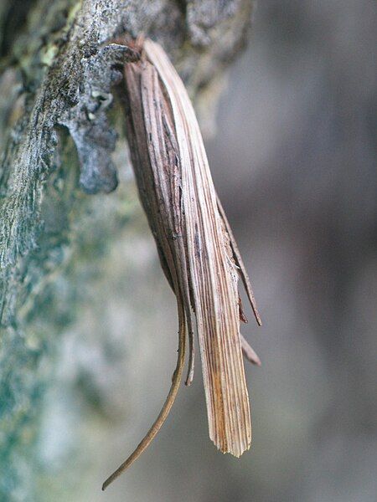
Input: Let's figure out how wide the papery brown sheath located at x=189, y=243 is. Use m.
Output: 0.002 m
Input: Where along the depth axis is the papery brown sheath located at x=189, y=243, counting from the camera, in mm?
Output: 25 mm
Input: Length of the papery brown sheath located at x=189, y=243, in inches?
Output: 0.5 in
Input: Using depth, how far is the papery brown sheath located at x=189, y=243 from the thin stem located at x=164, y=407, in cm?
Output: 0.5 cm
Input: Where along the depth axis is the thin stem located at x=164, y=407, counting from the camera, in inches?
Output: 1.0 in
